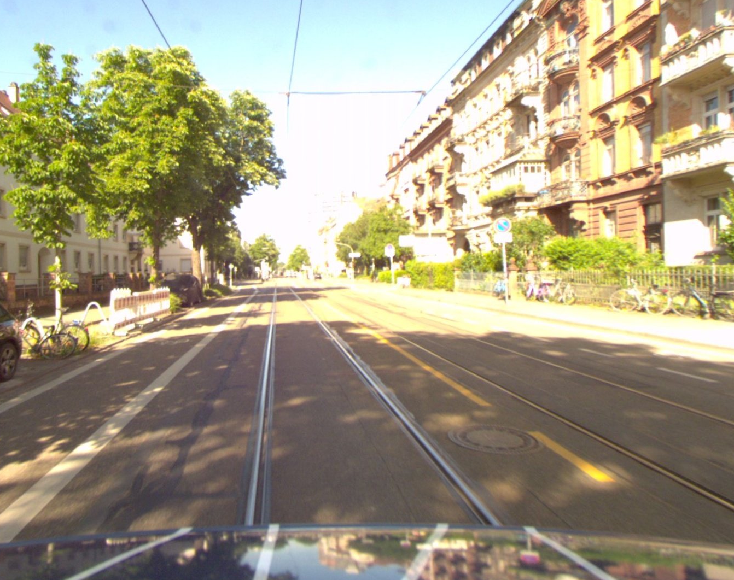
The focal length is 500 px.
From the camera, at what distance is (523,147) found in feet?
110

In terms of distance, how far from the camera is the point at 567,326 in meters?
15.6

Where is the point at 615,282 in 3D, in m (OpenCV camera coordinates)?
(8.55, -0.30, 20.00)

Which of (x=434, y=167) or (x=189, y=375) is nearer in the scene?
(x=189, y=375)

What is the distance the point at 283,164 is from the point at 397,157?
127 feet

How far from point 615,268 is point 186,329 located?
1391cm

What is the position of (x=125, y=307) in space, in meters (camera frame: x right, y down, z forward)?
(-7.35, 0.53, 13.91)

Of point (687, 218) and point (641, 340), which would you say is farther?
point (687, 218)

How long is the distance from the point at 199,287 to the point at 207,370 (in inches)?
722

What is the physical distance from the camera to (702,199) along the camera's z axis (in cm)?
2256

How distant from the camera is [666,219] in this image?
952 inches

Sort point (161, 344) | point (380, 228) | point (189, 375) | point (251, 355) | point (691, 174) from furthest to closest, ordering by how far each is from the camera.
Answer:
point (380, 228)
point (691, 174)
point (161, 344)
point (251, 355)
point (189, 375)

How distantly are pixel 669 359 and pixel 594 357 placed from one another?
1.19 metres

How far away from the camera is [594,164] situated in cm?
2901

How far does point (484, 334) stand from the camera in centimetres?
1259

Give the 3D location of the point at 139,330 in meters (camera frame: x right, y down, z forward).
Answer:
(-7.38, 1.31, 14.92)

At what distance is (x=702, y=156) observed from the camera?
21.0 m

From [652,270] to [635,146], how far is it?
1151 cm

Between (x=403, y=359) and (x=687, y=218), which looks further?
(x=687, y=218)

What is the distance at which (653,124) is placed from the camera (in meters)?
24.7

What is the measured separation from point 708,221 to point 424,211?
1459 inches

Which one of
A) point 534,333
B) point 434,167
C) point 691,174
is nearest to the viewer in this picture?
point 534,333

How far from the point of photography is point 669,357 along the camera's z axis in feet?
32.6
